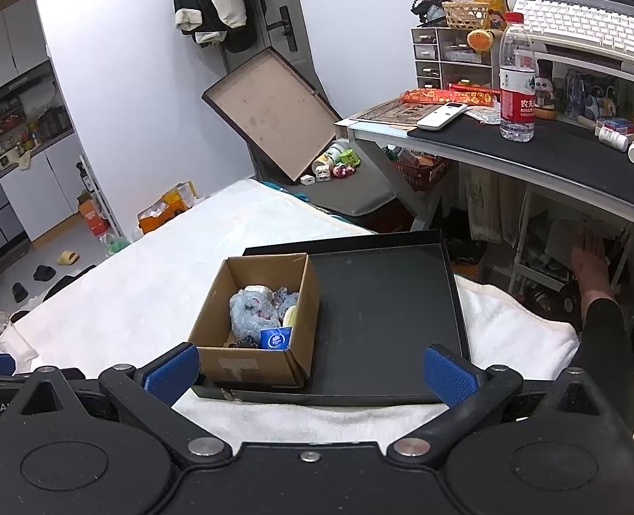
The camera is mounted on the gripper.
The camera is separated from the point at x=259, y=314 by 51.0 cm.
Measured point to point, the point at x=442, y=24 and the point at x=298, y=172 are 59.8 cm apart.
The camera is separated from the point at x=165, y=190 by 169.9 cm.
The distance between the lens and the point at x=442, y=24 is 63.9 cm.
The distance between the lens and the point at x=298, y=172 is 103.8 cm.
